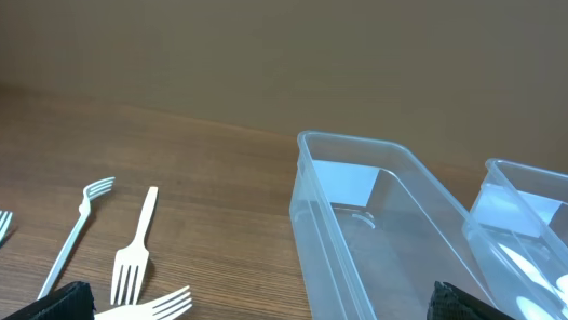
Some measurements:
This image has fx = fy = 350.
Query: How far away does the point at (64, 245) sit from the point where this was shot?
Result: Around 30.2 cm.
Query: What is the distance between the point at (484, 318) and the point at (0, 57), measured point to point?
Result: Around 75.9 cm.
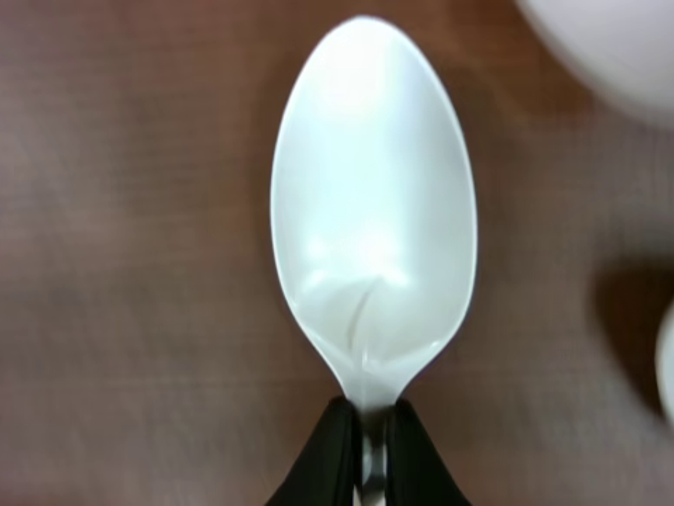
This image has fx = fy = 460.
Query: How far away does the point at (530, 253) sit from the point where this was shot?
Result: Around 9.0 cm.
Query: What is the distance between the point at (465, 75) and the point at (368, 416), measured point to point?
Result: Around 6.6 cm.
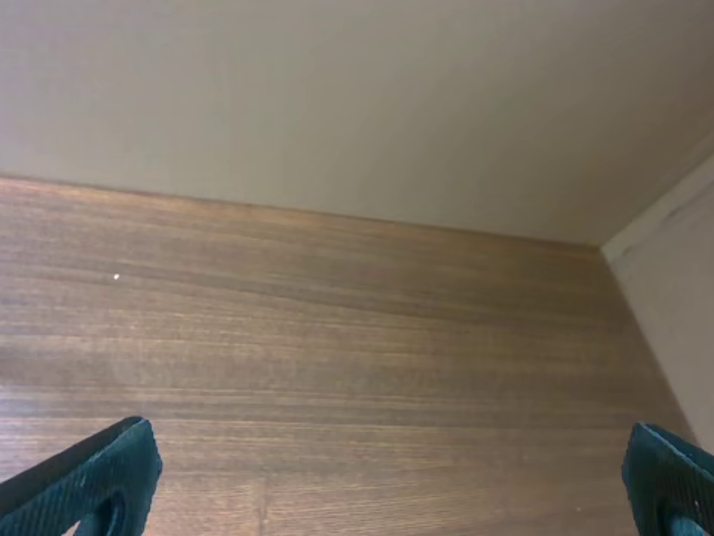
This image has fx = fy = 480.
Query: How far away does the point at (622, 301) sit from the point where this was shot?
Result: Around 63.2 cm.
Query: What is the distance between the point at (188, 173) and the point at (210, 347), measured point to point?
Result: Around 18.1 cm.
